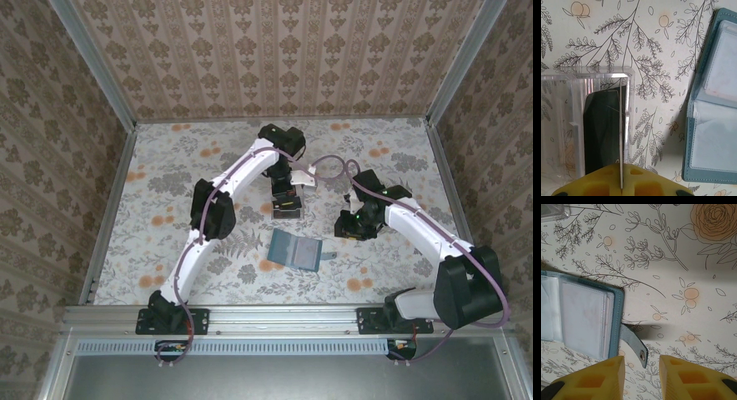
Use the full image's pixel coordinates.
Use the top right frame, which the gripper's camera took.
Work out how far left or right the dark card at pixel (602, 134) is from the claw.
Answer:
1.4 cm to the left.
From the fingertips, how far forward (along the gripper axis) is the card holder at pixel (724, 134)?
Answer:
7.4 cm.
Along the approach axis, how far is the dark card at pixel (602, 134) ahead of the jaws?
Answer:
4.3 cm.
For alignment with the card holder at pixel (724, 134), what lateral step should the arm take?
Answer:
10.3 cm to the right.
